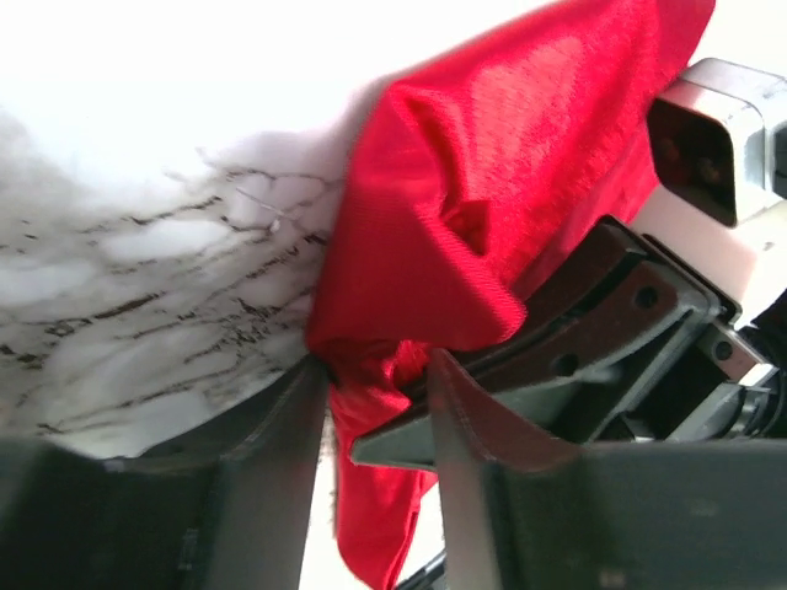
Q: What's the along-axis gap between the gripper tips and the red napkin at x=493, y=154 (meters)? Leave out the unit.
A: 0.034
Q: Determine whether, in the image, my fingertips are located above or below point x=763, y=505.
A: Above.
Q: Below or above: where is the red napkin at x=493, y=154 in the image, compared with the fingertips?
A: Above.
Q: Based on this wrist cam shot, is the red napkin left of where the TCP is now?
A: No.
